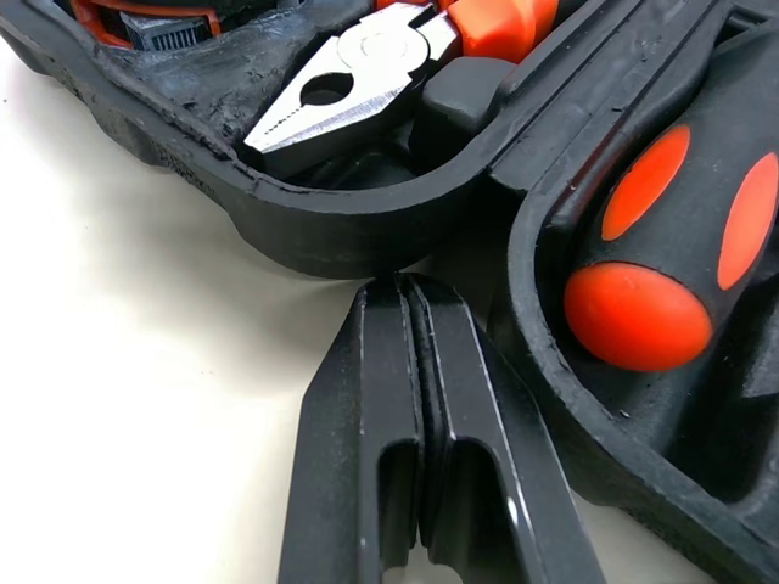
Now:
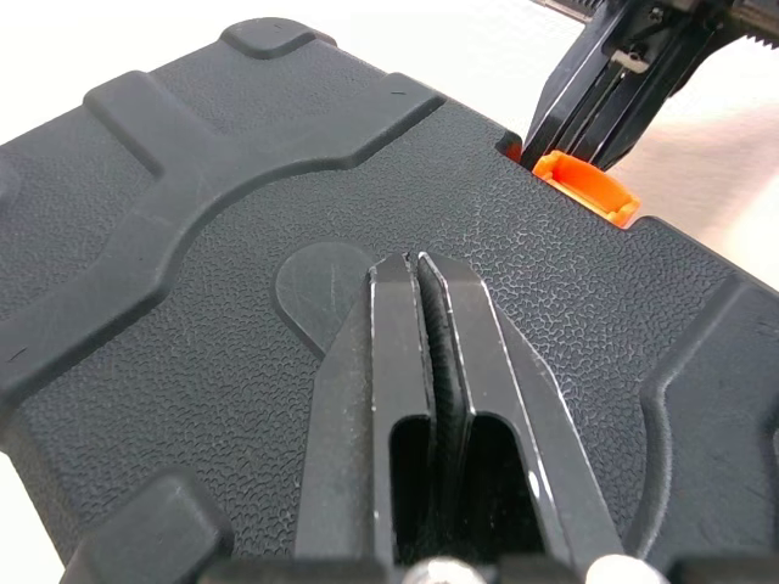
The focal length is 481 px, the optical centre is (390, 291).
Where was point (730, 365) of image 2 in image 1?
out of view
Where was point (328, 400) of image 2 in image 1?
moved
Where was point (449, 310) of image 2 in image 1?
moved
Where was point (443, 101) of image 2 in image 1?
out of view
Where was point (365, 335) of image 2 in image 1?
moved
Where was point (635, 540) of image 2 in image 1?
out of view
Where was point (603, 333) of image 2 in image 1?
out of view
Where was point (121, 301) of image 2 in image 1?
out of view
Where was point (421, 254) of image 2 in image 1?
moved
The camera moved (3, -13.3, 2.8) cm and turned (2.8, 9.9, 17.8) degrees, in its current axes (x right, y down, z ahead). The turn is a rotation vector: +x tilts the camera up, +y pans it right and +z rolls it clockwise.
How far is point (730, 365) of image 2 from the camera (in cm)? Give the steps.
Same point in image 1: out of view, so can't triangulate
Depth ~ 10.3 cm
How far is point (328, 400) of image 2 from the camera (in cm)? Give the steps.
Same point in image 1: it moved, so can't triangulate
Depth ~ 6.0 cm
